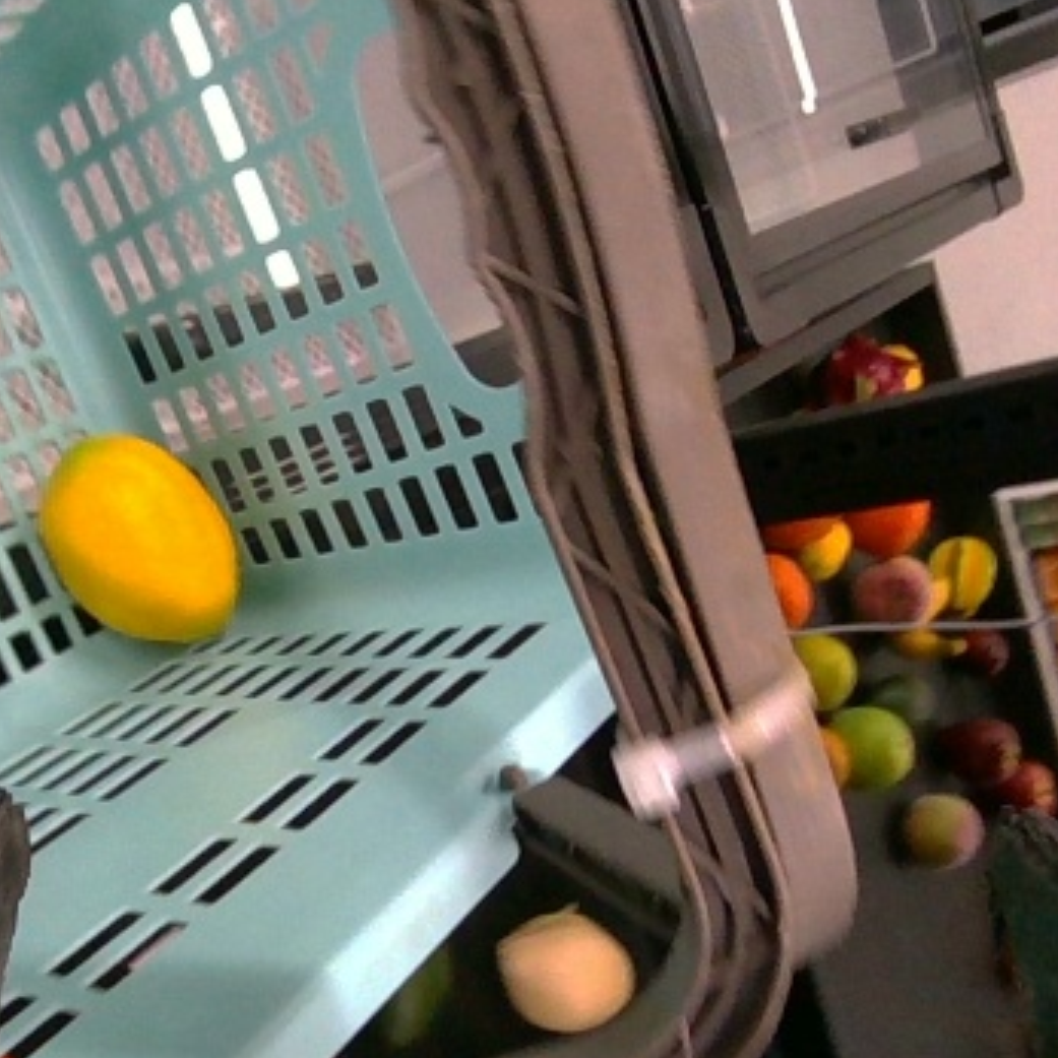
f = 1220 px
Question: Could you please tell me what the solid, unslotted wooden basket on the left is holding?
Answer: It's actually slotted plastic, holding a yellow fruit.

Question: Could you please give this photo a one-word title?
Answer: Fruit

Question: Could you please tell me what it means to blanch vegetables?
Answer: Boiling them briefly, then cooling them in ice water.

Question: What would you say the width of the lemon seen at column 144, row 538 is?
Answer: Roughly 5.6 centimeters.

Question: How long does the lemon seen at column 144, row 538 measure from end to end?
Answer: It's about 8.0 centimeters long.

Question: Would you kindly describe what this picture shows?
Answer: A yellow fruit sits in a slotted teal plastic basket, with a cable-lined grey arm across the view and assorted colourful fruits in dark containers beyond it.

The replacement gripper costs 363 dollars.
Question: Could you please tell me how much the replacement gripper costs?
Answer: The replacement gripper costs 363 dollars.

